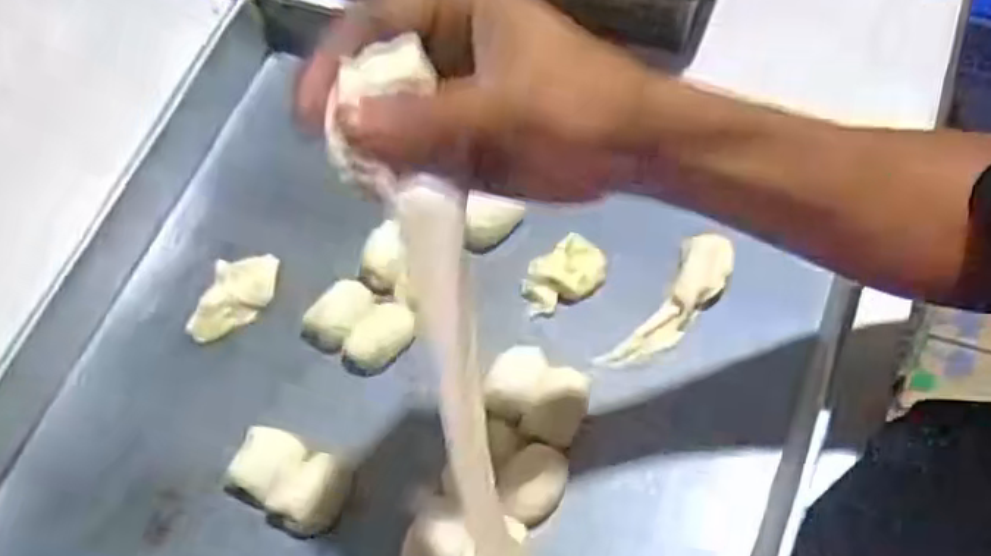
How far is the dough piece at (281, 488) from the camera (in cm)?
52.1
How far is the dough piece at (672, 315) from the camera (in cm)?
55.8
